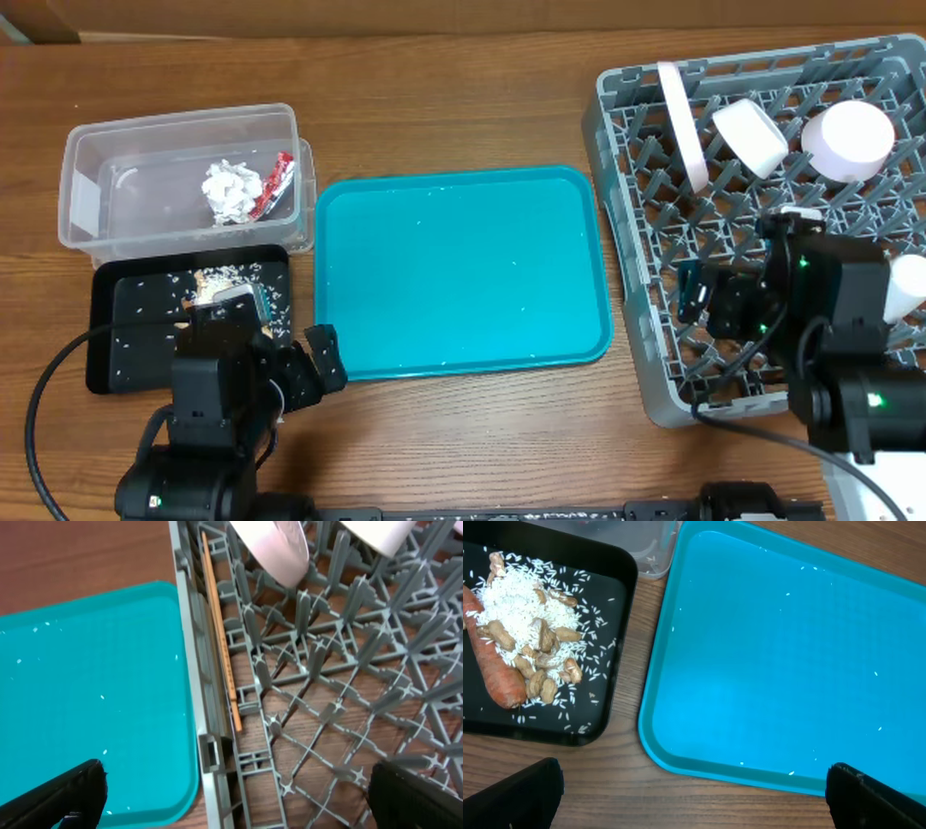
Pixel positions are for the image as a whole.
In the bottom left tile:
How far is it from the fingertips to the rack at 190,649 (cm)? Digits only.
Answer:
16.3
